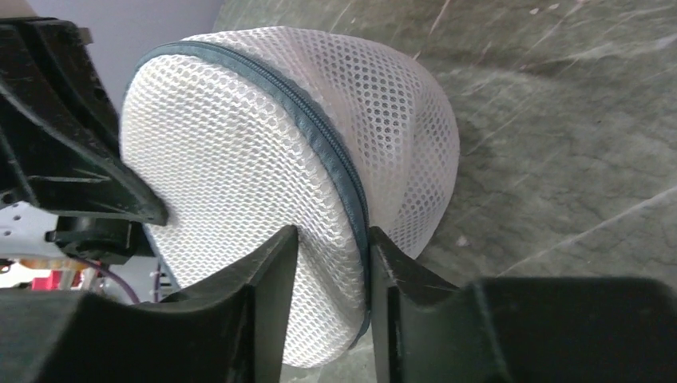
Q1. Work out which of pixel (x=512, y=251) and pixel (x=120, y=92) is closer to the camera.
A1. pixel (x=512, y=251)

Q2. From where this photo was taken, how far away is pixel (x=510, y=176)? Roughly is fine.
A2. 198 millimetres

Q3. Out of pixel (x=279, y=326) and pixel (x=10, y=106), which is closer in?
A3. pixel (x=279, y=326)

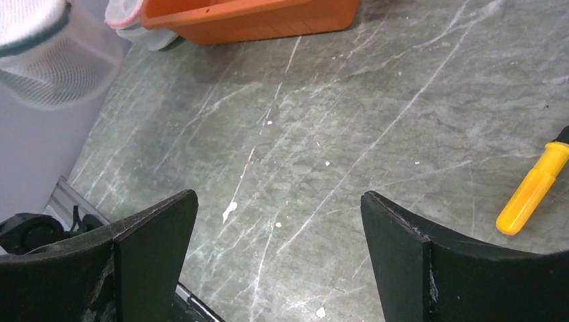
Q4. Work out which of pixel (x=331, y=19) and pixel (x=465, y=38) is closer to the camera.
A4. pixel (x=465, y=38)

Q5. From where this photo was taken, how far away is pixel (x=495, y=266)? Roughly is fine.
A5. 51 millimetres

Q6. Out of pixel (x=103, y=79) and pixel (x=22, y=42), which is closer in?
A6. pixel (x=22, y=42)

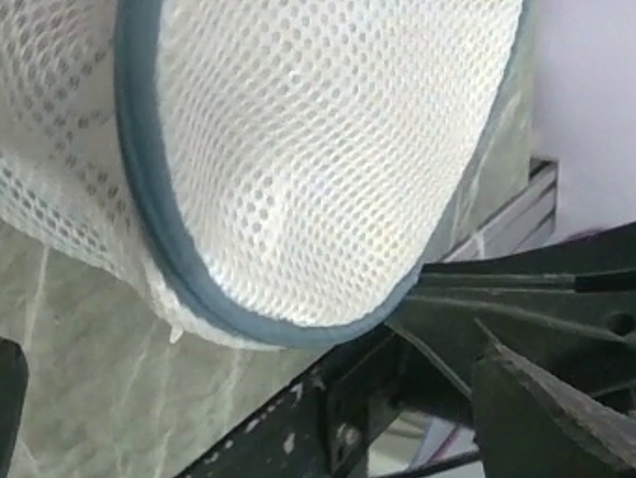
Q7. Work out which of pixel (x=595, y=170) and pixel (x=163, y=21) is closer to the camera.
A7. pixel (x=163, y=21)

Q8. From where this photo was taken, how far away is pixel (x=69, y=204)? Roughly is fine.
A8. 178 millimetres

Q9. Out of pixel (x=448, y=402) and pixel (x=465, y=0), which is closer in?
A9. pixel (x=465, y=0)

